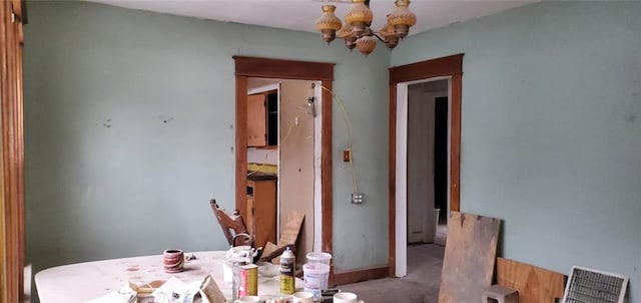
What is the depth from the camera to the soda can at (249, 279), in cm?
190.8
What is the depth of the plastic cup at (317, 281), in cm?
195.3
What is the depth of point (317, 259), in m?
2.051
